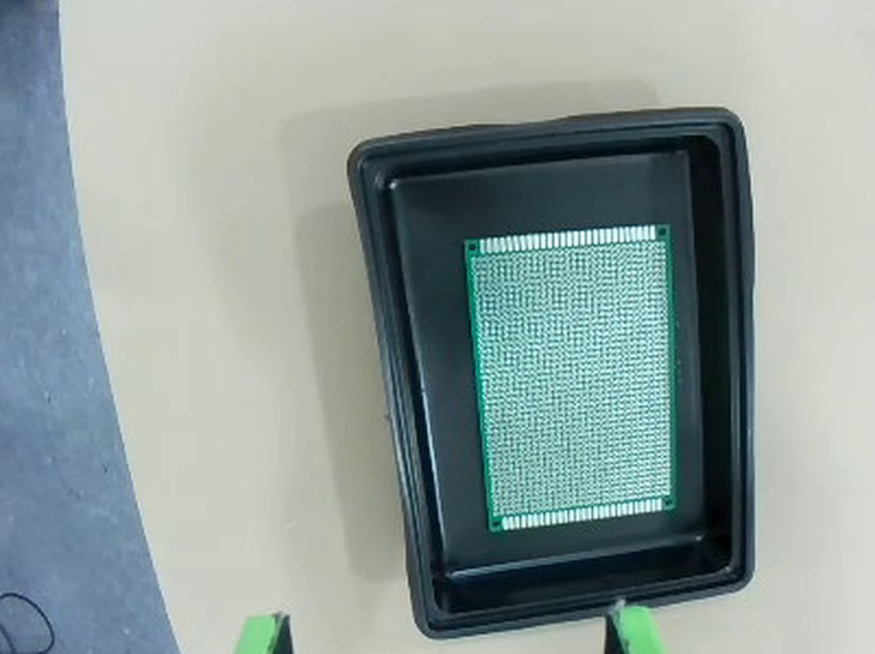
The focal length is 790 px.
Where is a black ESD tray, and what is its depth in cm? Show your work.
Location: (437, 188)
Edges: (386, 391), (749, 339)
Apparent size = √((749 − 386)² + (391 − 339)²) = 367 px
True size ≈ 13.3 cm
Depth = focal length × true size / apparent size = 790 × 13.3 / 367 = 28.6 cm
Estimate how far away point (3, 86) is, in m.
1.019
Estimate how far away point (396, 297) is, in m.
0.268
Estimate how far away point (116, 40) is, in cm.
25.9
